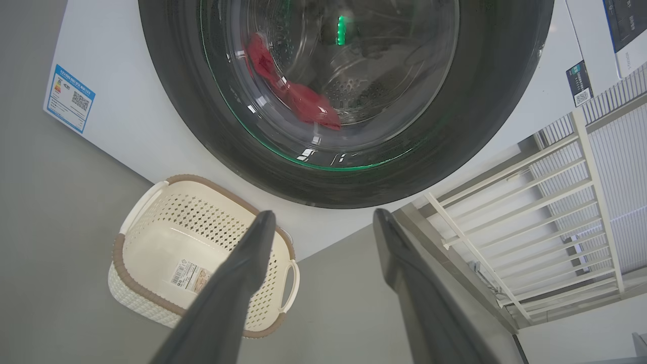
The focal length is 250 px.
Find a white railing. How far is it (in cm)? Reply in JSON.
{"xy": [597, 183], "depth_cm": 145.6}
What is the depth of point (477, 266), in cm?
210.2
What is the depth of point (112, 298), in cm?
40.0
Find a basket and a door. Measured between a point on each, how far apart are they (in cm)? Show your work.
Basket: at (117, 253), depth ≈ 31.0 cm
Door: at (480, 126), depth ≈ 34.1 cm
Offset across the image ≈ 51.7 cm
Depth offset = 34.1 - 31.0 = 3.1 cm
Straight-line distance = sqrt(offset across the image^2 + depth offset^2) = sqrt(51.7^2 + 3.1^2) = 51.8 cm
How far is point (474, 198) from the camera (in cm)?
170.6
